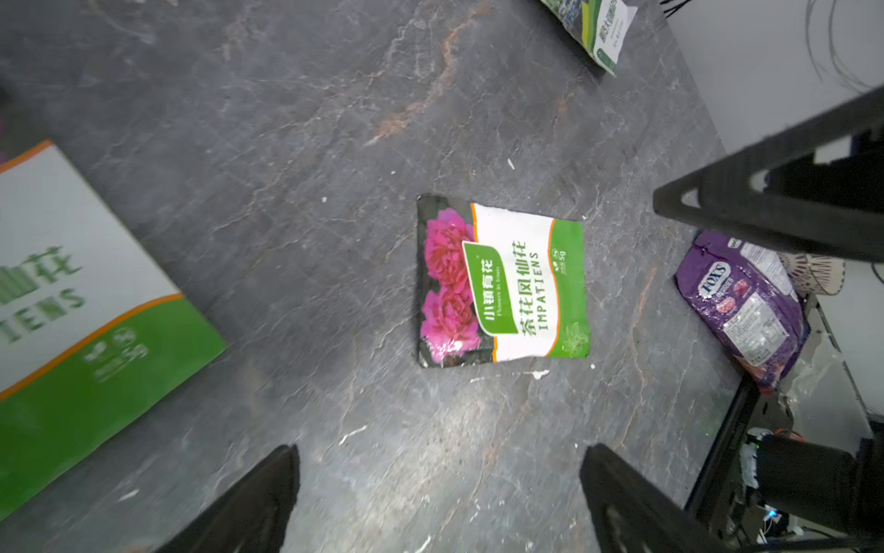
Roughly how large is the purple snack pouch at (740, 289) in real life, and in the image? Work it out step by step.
Real size ~ 15.8 cm
Edges: (697, 237), (796, 356)
Size in the image = sqrt((796 - 697)**2 + (356 - 237)**2) = 155 px
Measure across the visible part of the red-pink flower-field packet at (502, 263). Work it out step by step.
Real size ~ 10.2 cm
Edges: (502, 209), (504, 360)
Size in the image = sqrt((504 - 502)**2 + (360 - 209)**2) = 151 px
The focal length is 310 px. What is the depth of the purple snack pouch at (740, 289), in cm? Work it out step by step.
Distance from the camera = focal length * real size / size in the image = 310 * 15.8 / 155 = 31.6 cm
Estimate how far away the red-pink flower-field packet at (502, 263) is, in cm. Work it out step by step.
Distance from the camera = focal length * real size / size in the image = 310 * 10.2 / 151 = 20.9 cm
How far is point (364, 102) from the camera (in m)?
0.196
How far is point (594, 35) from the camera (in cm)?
30.0
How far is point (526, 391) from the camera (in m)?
0.221
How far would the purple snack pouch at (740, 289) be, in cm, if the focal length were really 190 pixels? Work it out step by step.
Distance from the camera = focal length * real size / size in the image = 190 * 15.8 / 155 = 19.4 cm
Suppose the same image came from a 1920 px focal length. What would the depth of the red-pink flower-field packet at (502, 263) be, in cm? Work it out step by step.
Distance from the camera = focal length * real size / size in the image = 1920 * 10.2 / 151 = 129.7 cm
